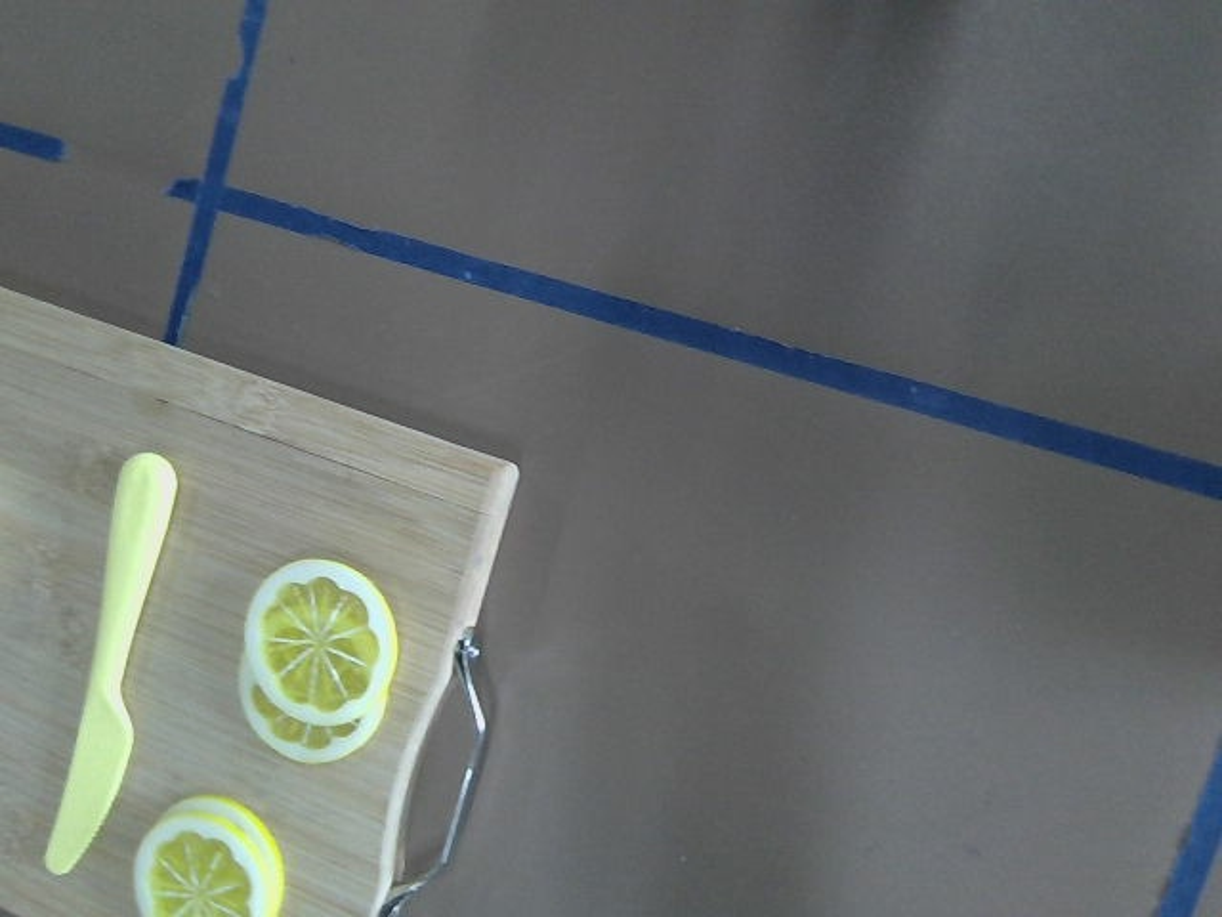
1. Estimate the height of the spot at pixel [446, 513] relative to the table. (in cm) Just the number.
1.6
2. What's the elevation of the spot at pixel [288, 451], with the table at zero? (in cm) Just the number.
1.7
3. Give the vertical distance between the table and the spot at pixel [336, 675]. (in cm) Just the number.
2.4
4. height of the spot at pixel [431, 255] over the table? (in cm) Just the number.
0.0
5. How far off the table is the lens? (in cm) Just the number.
30.9
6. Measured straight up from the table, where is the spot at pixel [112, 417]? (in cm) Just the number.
1.7
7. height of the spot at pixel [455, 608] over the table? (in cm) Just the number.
1.6
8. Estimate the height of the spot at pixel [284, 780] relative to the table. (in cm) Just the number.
1.9
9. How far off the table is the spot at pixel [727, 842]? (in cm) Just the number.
0.0
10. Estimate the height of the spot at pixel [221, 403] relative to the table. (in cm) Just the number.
1.6
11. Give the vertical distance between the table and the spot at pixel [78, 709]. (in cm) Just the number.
1.8
